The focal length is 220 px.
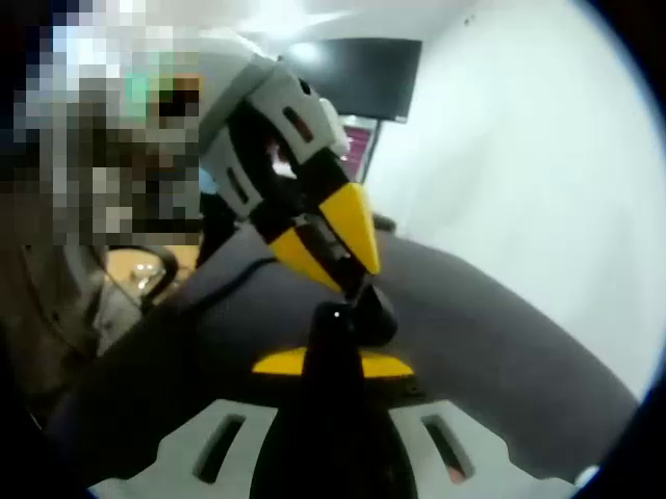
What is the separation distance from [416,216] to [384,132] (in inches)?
49.21

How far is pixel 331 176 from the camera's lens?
0.11 m

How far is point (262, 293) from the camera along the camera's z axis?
185 mm

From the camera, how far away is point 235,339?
0.12m

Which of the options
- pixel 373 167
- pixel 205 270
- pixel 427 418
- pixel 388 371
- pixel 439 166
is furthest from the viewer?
pixel 373 167

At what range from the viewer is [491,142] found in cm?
62.9

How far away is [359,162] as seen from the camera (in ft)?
2.38

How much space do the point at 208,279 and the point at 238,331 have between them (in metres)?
0.07

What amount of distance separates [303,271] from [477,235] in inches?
32.19

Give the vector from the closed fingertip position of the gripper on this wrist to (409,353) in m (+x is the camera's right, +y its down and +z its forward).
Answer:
(0.048, 0.025, 0.024)

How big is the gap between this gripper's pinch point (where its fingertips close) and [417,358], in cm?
6.3

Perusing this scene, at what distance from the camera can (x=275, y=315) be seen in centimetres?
16.1

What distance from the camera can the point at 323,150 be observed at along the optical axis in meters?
0.10

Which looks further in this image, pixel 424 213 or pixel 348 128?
pixel 424 213

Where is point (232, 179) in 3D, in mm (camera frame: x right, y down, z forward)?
(-65, -47, 126)

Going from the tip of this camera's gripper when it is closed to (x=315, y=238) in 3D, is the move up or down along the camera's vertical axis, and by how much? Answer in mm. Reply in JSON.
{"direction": "up", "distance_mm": 63}

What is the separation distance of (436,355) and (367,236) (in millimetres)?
123

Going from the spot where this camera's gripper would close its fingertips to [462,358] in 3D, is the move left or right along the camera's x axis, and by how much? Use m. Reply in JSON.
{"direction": "right", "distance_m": 0.103}

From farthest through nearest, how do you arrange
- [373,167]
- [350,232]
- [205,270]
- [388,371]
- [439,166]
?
[373,167]
[439,166]
[205,270]
[350,232]
[388,371]

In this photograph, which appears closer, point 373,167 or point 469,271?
point 469,271

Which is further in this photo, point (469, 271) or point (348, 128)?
point (348, 128)

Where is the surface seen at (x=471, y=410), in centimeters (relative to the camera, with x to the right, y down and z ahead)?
(9.1, 10.5, 9.6)

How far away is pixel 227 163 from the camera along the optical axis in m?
0.12

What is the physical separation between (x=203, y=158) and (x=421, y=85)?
1.80 m

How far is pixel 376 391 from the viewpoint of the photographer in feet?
0.23

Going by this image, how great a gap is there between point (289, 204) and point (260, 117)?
57 millimetres

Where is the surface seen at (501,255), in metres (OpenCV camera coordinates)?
(0.554, 0.012, 0.579)
